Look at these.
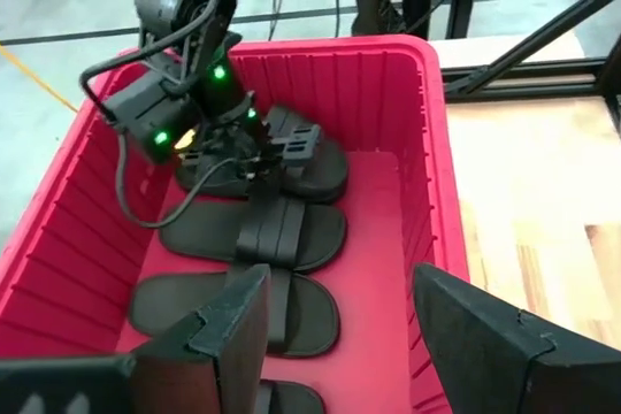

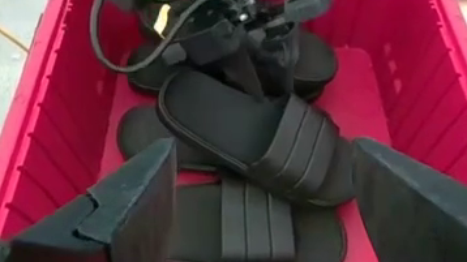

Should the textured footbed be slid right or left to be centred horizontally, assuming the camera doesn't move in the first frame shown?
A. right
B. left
A

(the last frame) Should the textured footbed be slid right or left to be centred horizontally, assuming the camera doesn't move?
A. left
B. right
A

